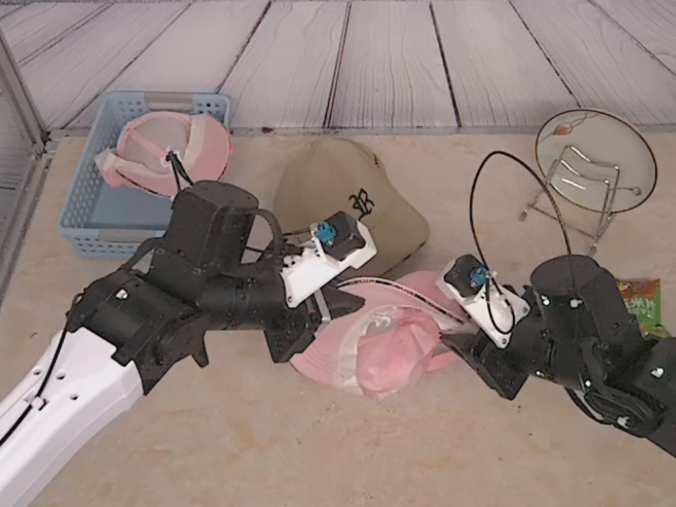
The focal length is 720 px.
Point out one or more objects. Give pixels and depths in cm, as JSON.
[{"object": "chrome wire plate rack", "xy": [581, 194], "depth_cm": 109.2}, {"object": "white ceramic plate red flowers", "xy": [595, 162], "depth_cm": 101.3}]
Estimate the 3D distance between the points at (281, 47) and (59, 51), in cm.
35.6
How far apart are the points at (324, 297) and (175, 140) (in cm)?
56.3
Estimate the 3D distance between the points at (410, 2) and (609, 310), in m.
0.625
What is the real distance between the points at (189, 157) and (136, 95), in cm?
17.1
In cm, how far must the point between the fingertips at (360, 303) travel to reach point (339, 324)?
3.0
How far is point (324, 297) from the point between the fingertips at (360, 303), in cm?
8.0
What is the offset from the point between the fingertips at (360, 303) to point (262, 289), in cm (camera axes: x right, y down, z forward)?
-8.9, -2.7, -8.9
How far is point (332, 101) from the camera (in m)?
1.223
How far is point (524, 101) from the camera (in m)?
1.227
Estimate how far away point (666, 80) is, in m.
1.197
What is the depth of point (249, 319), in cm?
61.9
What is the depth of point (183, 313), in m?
0.531
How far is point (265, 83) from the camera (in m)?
1.191
